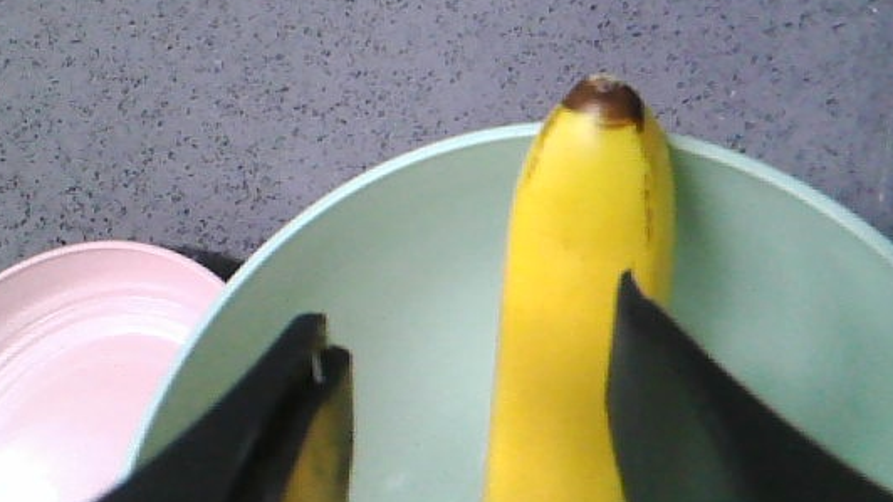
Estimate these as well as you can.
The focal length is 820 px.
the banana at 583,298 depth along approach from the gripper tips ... 5.7cm.
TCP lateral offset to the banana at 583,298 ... Right by 2.3cm.
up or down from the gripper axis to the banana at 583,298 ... Down.
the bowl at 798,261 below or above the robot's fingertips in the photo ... Above.
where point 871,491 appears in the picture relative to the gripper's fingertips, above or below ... Below.
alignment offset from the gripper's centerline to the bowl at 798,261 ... Right by 7.4cm, down by 2.2cm.
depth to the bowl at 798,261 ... 19.1cm.
